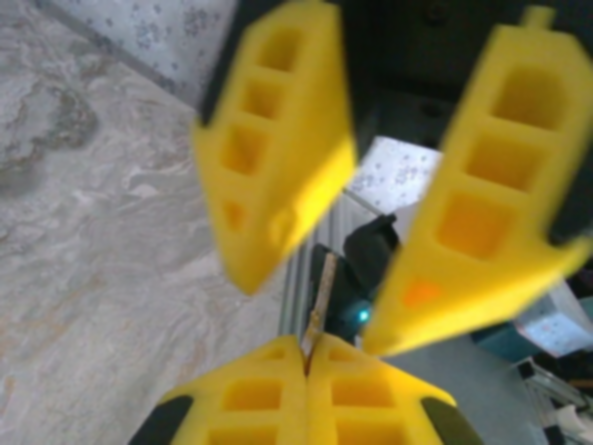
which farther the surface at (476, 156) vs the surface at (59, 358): The surface at (59, 358).
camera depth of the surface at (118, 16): 58.0 centimetres.
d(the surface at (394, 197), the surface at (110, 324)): 58.1 centimetres.
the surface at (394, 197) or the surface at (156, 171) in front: The surface at (156, 171).
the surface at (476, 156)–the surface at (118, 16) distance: 69.1 centimetres.
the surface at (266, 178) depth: 7.4 centimetres.
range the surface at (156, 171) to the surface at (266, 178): 42.3 centimetres.
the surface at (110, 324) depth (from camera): 30.8 centimetres.
